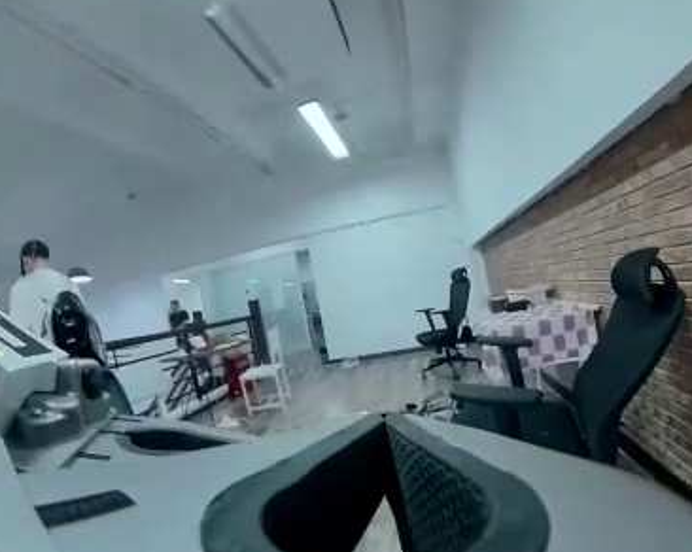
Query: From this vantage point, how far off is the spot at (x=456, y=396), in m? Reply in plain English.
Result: From where the picture was taken, the spot at (x=456, y=396) is about 0.680 m away.
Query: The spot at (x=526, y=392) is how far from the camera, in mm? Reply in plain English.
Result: Seen from the camera, the spot at (x=526, y=392) lies at a depth of 610 mm.
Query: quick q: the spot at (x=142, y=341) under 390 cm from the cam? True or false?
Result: True.
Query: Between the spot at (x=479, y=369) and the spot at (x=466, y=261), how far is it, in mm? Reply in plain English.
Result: The vector from the spot at (x=466, y=261) to the spot at (x=479, y=369) has a length of 1732 mm.
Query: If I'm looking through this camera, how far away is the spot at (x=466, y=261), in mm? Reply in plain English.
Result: In this image, the depth of the spot at (x=466, y=261) is roughly 3870 mm.
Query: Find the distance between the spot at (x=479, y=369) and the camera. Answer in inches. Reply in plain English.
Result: The range from the camera to the spot at (x=479, y=369) is 105.0 in.
